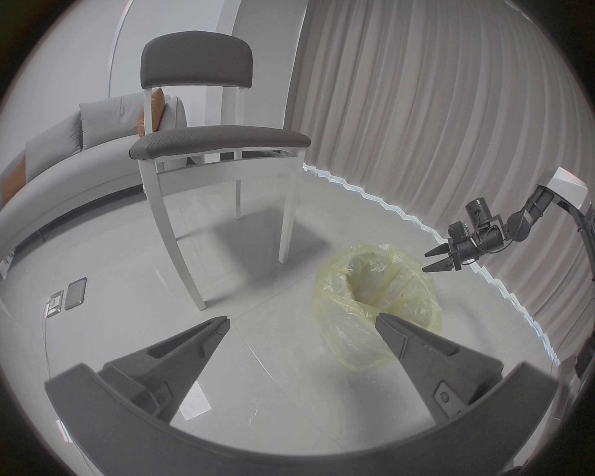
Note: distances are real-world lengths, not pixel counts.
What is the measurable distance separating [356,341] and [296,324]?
0.793 feet

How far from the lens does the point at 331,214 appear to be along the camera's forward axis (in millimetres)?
1015

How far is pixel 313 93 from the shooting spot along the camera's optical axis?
4.670 ft

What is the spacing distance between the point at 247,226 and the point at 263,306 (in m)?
0.428

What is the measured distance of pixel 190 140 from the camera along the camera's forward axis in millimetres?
186

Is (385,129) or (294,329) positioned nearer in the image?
(294,329)

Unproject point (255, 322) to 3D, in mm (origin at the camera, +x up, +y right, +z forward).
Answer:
(-238, -123, 422)

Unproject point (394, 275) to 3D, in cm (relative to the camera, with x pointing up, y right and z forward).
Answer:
(-9.3, 24.8, 36.9)

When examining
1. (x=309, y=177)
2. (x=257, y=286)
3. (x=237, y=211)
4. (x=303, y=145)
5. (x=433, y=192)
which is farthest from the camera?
(x=309, y=177)

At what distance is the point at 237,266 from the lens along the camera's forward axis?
568 mm

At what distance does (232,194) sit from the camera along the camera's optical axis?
101.7 centimetres

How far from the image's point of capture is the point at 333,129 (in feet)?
4.843

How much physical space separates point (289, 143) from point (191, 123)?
1339 millimetres

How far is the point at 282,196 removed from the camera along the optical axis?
1.116 meters

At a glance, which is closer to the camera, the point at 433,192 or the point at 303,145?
the point at 303,145

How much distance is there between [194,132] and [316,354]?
553 millimetres

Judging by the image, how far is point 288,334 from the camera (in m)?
0.411

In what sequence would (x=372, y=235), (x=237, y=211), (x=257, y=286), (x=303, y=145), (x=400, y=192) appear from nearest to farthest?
1. (x=303, y=145)
2. (x=257, y=286)
3. (x=237, y=211)
4. (x=372, y=235)
5. (x=400, y=192)

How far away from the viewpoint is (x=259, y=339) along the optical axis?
15.17 inches

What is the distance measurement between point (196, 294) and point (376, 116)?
175.9 cm

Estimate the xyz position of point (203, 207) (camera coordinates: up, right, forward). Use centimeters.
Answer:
(18.3, -55.1, 84.2)

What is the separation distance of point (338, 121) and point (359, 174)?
0.623 metres

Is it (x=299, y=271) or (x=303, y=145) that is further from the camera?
(x=299, y=271)
